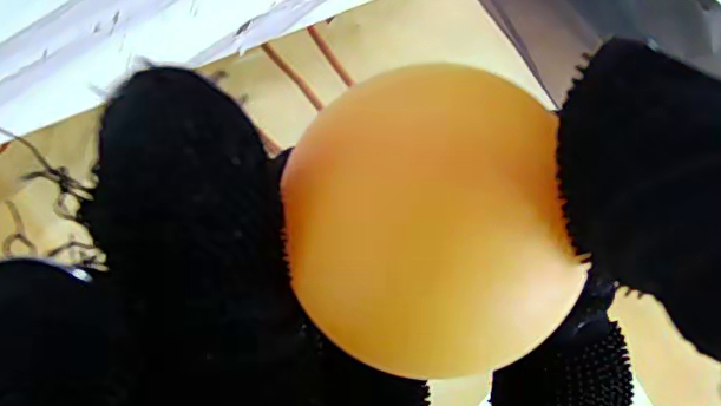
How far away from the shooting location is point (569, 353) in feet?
0.364

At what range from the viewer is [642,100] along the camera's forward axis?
73 millimetres

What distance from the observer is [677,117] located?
71 millimetres

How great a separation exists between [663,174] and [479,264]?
2.8cm

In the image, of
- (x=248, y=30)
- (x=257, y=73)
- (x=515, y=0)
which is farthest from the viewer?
(x=515, y=0)

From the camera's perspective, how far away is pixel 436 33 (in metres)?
0.802

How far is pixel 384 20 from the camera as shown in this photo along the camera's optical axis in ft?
2.561

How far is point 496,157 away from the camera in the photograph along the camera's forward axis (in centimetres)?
8.8

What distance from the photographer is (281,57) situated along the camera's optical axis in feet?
2.270

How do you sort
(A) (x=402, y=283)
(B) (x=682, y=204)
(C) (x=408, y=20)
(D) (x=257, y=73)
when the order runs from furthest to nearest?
(C) (x=408, y=20) → (D) (x=257, y=73) → (A) (x=402, y=283) → (B) (x=682, y=204)

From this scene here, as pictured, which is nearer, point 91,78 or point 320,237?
point 320,237

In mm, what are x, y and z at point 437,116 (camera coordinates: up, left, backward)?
(12, -11, -90)

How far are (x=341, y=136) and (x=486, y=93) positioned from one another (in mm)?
21

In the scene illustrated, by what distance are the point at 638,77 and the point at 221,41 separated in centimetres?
52.9

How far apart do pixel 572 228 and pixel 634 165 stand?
0.016 m

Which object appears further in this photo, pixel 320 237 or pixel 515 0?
pixel 515 0

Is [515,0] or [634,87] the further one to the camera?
[515,0]

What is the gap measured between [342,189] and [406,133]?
1.2cm

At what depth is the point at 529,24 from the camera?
35.07 inches

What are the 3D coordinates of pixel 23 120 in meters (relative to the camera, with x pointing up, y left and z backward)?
(0.054, 0.228, -0.464)

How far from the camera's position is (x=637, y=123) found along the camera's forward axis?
0.240 ft

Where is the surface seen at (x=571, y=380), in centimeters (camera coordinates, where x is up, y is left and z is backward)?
(-3.2, -3.8, -11.0)

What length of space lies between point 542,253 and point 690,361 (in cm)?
74.7
